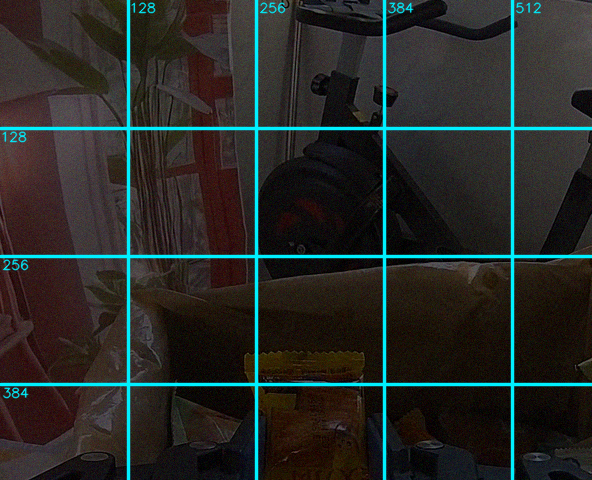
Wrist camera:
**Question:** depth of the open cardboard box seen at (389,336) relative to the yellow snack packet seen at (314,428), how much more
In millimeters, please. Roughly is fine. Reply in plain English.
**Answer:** 136 mm more distance.

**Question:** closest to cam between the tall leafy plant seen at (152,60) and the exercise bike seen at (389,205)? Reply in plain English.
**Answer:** The tall leafy plant is nearer the lens.

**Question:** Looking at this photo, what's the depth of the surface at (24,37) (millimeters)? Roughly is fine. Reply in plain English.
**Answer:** Around 601 mm.

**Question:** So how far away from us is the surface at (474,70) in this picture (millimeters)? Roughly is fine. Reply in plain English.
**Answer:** Close to 1127 mm.

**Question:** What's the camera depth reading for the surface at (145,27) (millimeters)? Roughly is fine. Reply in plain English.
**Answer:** Its depth is about 761 mm.

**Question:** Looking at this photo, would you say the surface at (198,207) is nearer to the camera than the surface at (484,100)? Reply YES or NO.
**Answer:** YES

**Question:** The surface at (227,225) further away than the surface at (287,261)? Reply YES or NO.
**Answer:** NO

